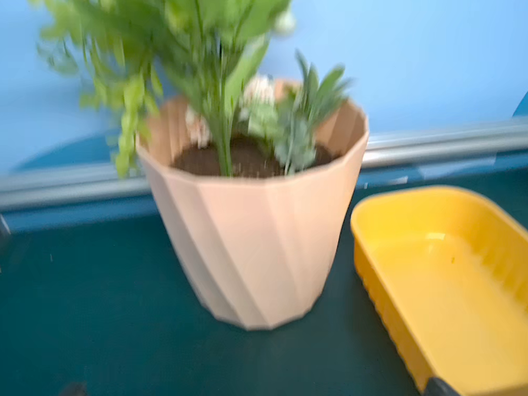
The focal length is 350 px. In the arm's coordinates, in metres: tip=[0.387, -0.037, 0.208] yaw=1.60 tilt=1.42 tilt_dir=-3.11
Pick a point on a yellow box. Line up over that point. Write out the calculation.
Yellow box: pixel (482, 312)
Where the gripper would land: below the picture
Offset right in the picture: about 0.211 m
Offset up in the picture: about 0.154 m
Picture right, in the arm's axes = (cos(yaw), sin(yaw)) = (cos(1.60), sin(1.60)) = (-0.029, 1.000)
Picture up, in the arm's axes = (-sin(yaw), cos(yaw)) = (-1.000, -0.029)
Move = offset right * picture right + offset up * picture up = 0.211 * (-0.029, 1.000) + 0.154 * (-1.000, -0.029) = (-0.160, 0.207) m
New position = tip + move = (0.387, -0.037) + (-0.160, 0.207) = (0.227, 0.170) m
Distance to move = sqrt((-0.160)^2 + 0.207^2) = 0.262 m
Lined up before moving (within 0.02 m)? 0.262 >= 0.02, so no
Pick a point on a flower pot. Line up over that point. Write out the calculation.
Flower pot: pixel (259, 236)
Where the gripper would land: below the picture
Offset right in the picture: about 0.000 m
Offset up in the picture: about 0.139 m
Picture right, in the arm's axes = (cos(yaw), sin(yaw)) = (cos(1.60), sin(1.60)) = (-0.029, 1.000)
Picture up, in the arm's axes = (-sin(yaw), cos(yaw)) = (-1.000, -0.029)
Move = offset right * picture right + offset up * picture up = 0.000 * (-0.029, 1.000) + 0.139 * (-1.000, -0.029) = (-0.139, -0.004) m
New position = tip + move = (0.387, -0.037) + (-0.139, -0.004) = (0.248, -0.041) m
Distance to move = sqrt((-0.139)^2 + (-0.004)^2) = 0.139 m
Lined up before moving (within 0.02 m)? 0.139 >= 0.02, so no
